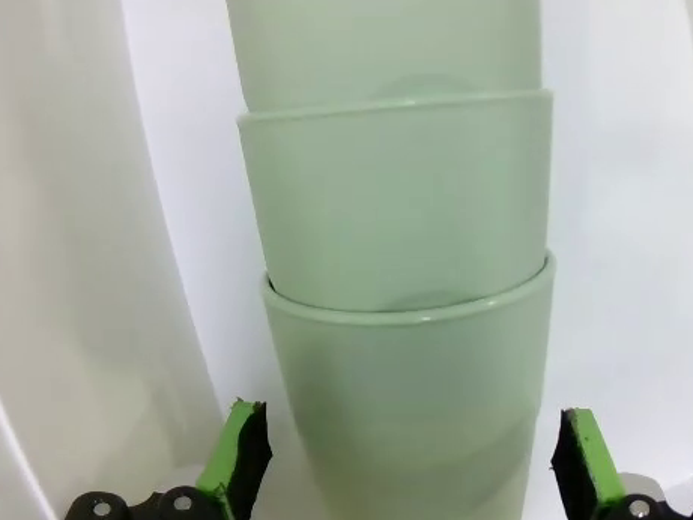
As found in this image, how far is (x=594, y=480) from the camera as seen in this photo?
95 mm

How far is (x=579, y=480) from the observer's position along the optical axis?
0.10 metres

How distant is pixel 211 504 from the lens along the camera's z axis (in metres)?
0.10

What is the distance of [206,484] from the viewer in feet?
0.33
